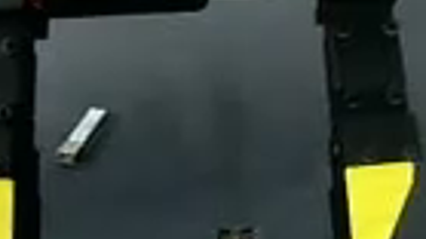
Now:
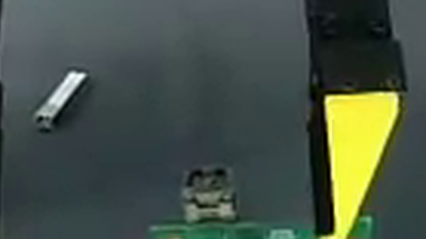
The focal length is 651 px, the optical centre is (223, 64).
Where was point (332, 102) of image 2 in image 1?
[352, 173]
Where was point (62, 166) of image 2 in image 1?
[91, 208]
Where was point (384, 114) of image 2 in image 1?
[401, 183]
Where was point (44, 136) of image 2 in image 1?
[68, 172]
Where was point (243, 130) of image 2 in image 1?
[261, 161]
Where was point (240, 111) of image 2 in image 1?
[257, 143]
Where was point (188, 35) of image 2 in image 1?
[205, 67]
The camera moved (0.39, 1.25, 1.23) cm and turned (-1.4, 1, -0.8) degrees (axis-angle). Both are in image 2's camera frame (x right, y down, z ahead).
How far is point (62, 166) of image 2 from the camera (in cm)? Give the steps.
In image 1: (91, 208)
Lens distortion: too large to triangulate
Depth by eye ~ 41.6 cm
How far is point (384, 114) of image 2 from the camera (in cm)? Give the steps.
In image 1: (401, 183)
Lens distortion: too large to triangulate
Depth by eye ~ 15.9 cm
